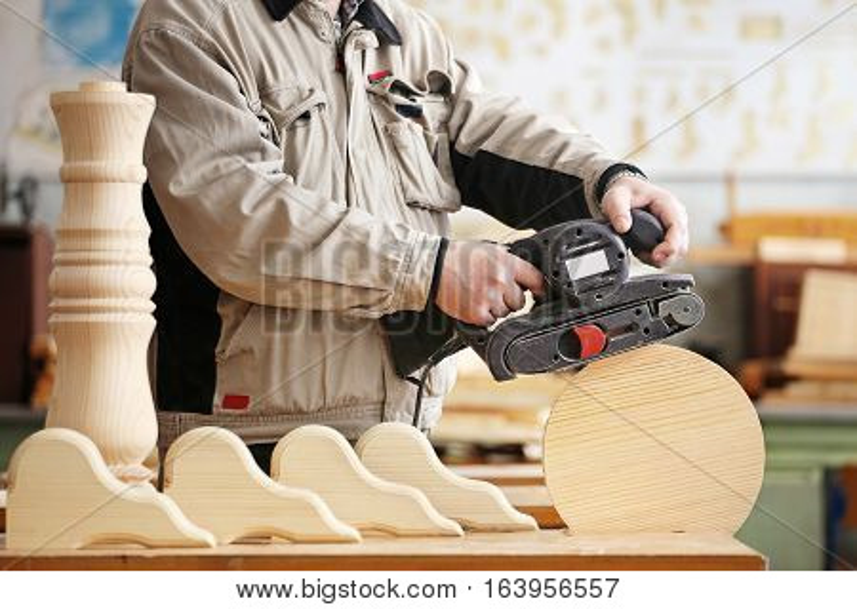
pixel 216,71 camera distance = 246.2 cm
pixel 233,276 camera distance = 243.4 cm
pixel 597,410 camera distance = 231.7 cm
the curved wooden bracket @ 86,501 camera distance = 222.3 cm
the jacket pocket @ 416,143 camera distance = 269.4 cm
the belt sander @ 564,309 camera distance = 231.6 cm
